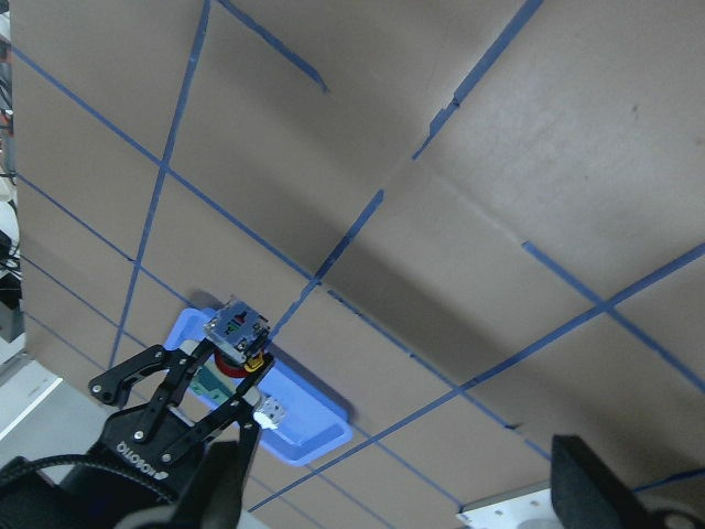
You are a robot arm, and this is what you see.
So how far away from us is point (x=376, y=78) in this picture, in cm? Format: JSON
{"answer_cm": 45.8}
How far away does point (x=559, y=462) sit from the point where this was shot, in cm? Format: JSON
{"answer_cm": 14.0}
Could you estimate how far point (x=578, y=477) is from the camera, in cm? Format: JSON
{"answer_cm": 12.7}
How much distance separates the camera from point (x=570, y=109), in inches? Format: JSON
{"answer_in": 16.0}
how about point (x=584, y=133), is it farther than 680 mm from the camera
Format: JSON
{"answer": false}
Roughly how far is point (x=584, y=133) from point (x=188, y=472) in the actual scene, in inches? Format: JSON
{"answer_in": 15.9}
